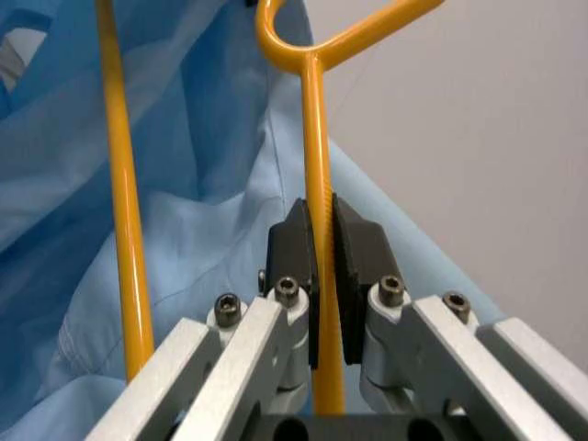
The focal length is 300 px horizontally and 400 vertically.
the depth at point (469, 210) (cm)? Roughly 57.4 cm.
the depth at point (532, 282) (cm)? Roughly 53.4 cm.
the depth at point (415, 77) (cm)? Roughly 62.4 cm.
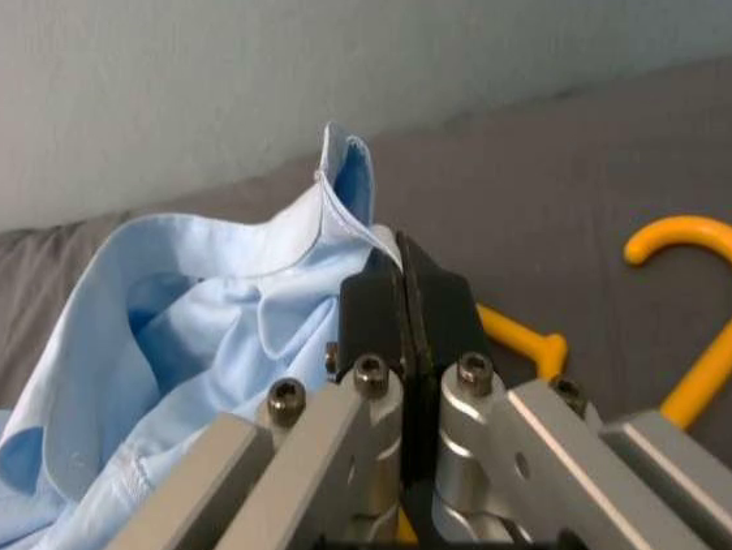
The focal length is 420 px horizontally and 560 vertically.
the depth at point (239, 494) (cm)? Roughly 7.1 cm.
the depth at point (408, 9) (cm)? Roughly 35.6 cm.
the depth at point (696, 512) (cm)? Roughly 6.4 cm.
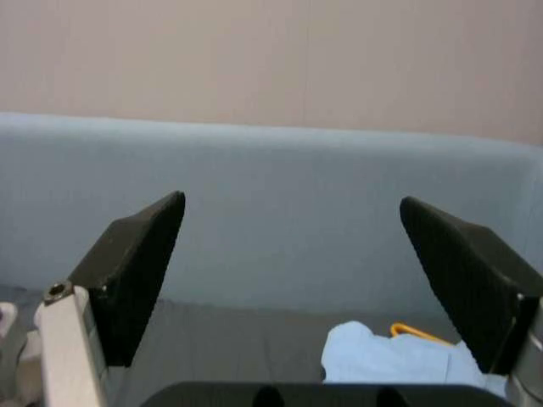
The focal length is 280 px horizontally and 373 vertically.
the depth at point (347, 173) (cm)? Roughly 72.7 cm.
the depth at point (424, 191) (cm)? Roughly 72.5 cm.
the depth at point (168, 358) (cm)? Roughly 53.5 cm.
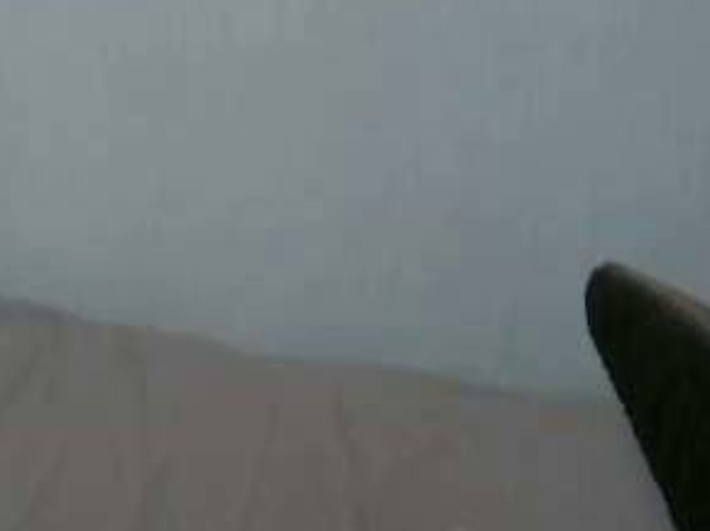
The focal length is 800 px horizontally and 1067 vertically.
the depth at point (275, 507) (cm)? Roughly 50.9 cm.
the depth at point (133, 316) (cm)? Roughly 81.7 cm.
the depth at point (157, 172) (cm)? Roughly 79.0 cm.
